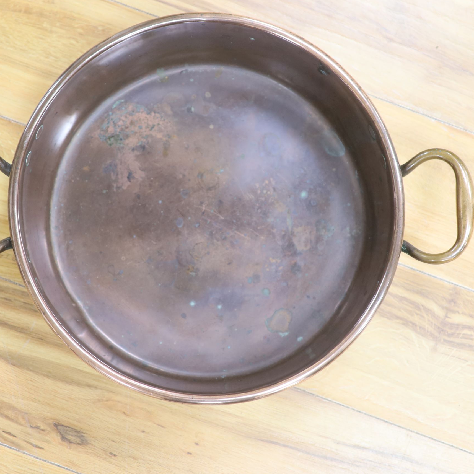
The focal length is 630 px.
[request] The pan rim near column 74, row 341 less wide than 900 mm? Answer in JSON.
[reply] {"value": true}
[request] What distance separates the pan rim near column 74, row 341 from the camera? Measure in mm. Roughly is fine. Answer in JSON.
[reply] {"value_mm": 577}
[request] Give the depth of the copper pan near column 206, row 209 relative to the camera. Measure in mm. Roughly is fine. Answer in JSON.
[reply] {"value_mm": 656}
